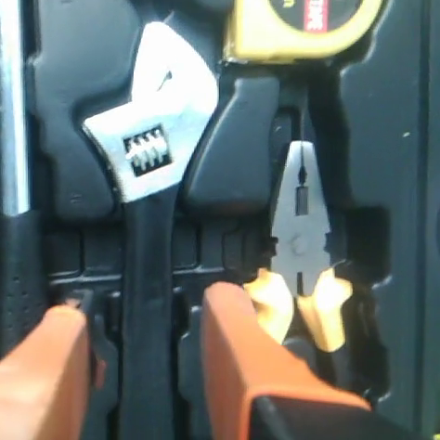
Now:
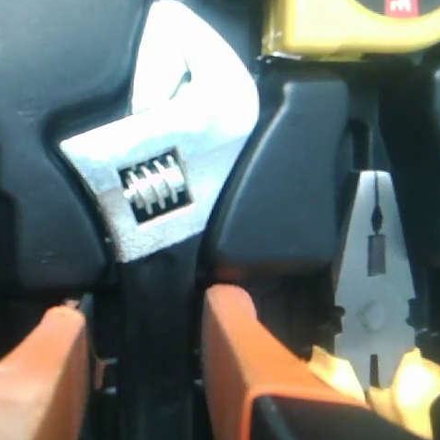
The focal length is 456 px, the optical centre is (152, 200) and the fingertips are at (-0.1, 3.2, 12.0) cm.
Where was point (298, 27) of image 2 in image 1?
[244, 40]
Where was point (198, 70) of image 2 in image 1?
[176, 71]
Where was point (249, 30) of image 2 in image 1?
[214, 42]
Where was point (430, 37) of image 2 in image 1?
[336, 46]
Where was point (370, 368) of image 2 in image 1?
[297, 282]
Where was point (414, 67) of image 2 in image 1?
[327, 67]
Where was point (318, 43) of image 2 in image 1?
[258, 51]
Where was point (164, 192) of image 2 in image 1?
[153, 155]
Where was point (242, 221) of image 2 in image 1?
[206, 175]
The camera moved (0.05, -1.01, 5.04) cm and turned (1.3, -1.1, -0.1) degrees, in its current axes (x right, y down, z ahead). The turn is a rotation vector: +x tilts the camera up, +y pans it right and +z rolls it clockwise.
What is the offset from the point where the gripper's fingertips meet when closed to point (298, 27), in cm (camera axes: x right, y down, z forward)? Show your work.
Match in image 1: (244, 40)
Lens distortion: small
Corrected for the turn = (244, 40) rotated by (-1.3, 1.1, 0.1) degrees = (253, 51)
Parallax in x = 253 - 298 = -45 px
Pixels from centre = 253 - 152 = 101 px
Depth = (focal length * move right - pixels from centre * move ahead) / parallax = (456 * 0.05 - 101 * 5.04) / (-45) = (22.8 - 509.04) / (-45) = -486.24 / (-45) = 10.8 cm
Right of the camera = (x - centre x) * depth / focal length = (298 - 152) * 10.8 / 456 = 3.5 cm
Down from the camera = (y - centre y) * depth / focal length = (27 - 200) * 10.8 / 456 = -4.1 cm
From the fingertips = (right, down, depth) - fingertips = (3.5, -4.1, 10.8) - (-0.1, 3.2, 12.0) = (3.6, -7.3, -1.2) cm
Between the fingers? no
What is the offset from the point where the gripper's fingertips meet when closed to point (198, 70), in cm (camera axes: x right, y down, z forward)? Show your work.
Match in image 1: (176, 71)
Lens distortion: small
Corrected for the turn = (176, 71) rotated by (-1.3, 1.1, 0.1) degrees = (185, 82)
Parallax in x = 185 - 198 = -13 px
Pixels from centre = 185 - 152 = 33 px
Depth = (focal length * move right - pixels from centre * move ahead) / parallax = (456 * 0.05 - 33 * 5.04) / (-13) = (22.8 - 166.32) / (-13) = -143.52 / (-13) = 11.0 cm
Right of the camera = (x - centre x) * depth / focal length = (198 - 152) * 11.0 / 456 = 1.1 cm
Down from the camera = (y - centre y) * depth / focal length = (70 - 200) * 11.0 / 456 = -3.1 cm
From the fingertips = (right, down, depth) - fingertips = (1.1, -3.1, 11.0) - (-0.1, 3.2, 12.0) = (1.2, -6.3, -1.0) cm
Between the fingers? no
